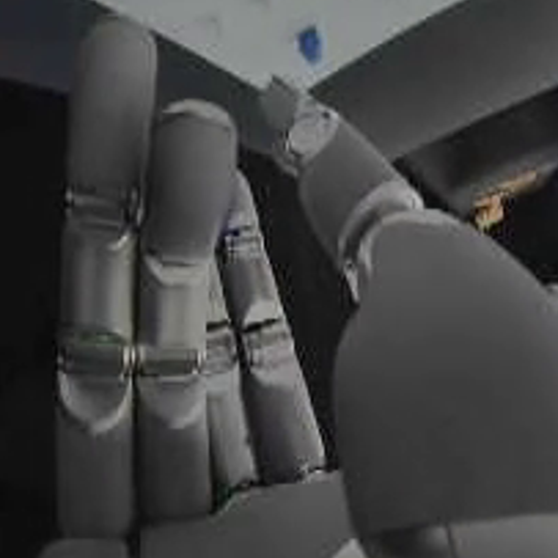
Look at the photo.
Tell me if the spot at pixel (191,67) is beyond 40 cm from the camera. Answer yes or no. no
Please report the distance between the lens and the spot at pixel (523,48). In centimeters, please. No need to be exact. about 40 cm
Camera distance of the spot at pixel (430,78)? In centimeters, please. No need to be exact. about 45 cm
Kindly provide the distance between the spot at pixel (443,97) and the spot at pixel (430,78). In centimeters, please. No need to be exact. about 9 cm
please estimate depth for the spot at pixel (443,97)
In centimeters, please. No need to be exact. about 51 cm
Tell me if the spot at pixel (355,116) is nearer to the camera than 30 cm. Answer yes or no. no
